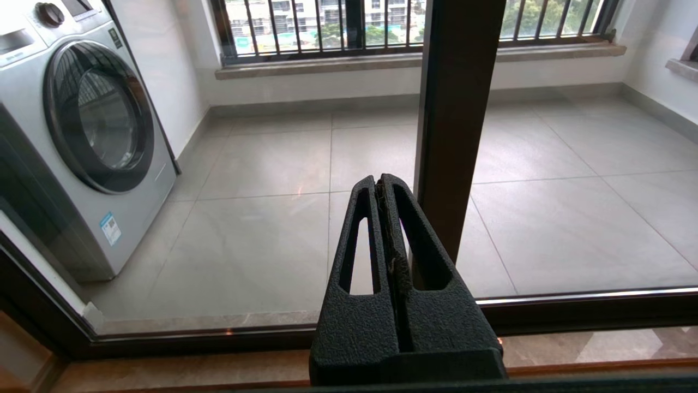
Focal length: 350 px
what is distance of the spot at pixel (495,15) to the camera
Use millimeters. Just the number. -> 438
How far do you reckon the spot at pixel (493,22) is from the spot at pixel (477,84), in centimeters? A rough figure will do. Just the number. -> 8
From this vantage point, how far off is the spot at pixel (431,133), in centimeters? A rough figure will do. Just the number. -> 51
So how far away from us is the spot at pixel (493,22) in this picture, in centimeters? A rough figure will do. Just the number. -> 44
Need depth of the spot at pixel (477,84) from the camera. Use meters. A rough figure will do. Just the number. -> 0.48
